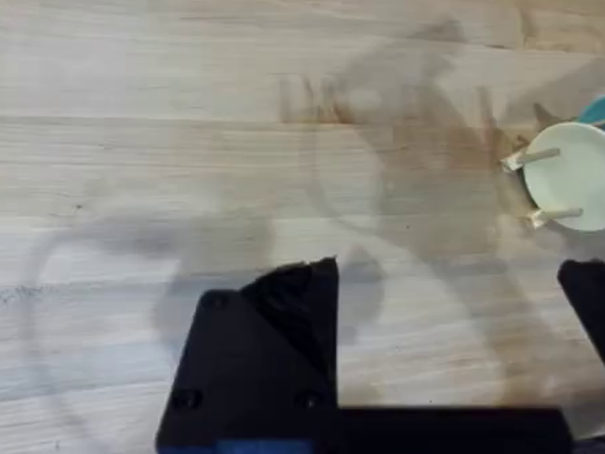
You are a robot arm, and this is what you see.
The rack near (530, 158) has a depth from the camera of 19.6 inches.
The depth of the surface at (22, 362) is 16.3 inches.
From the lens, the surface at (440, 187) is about 20.1 inches away.
